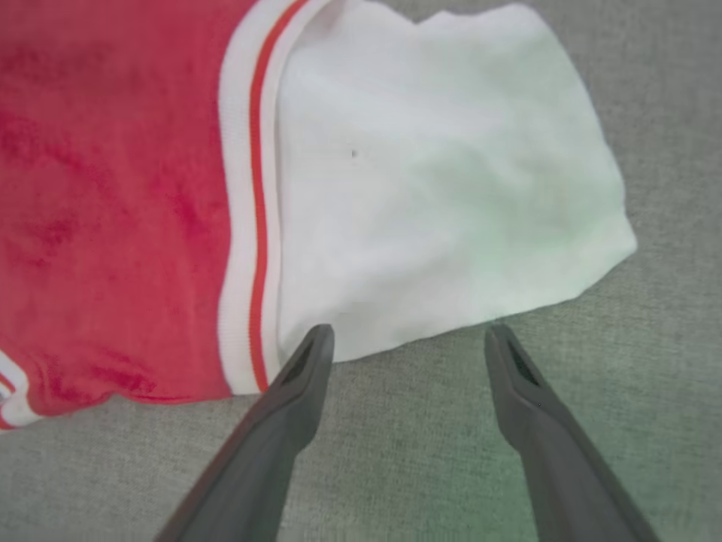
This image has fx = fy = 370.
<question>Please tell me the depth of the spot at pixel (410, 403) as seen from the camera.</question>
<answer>Approx. 0.138 m.</answer>
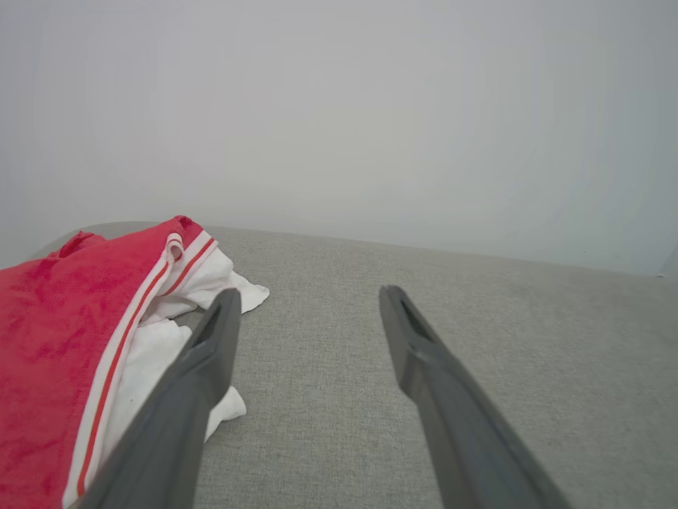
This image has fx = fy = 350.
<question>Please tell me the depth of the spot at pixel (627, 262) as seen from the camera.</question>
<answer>Approx. 0.709 m.</answer>
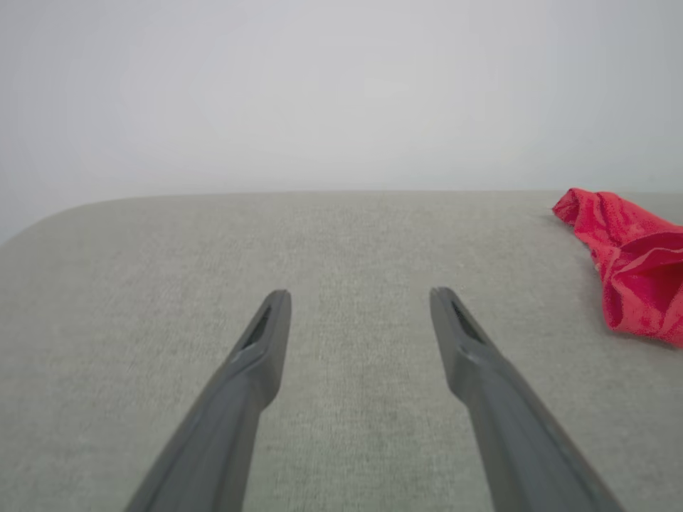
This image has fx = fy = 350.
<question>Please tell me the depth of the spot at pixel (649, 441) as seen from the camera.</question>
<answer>Approx. 0.161 m.</answer>
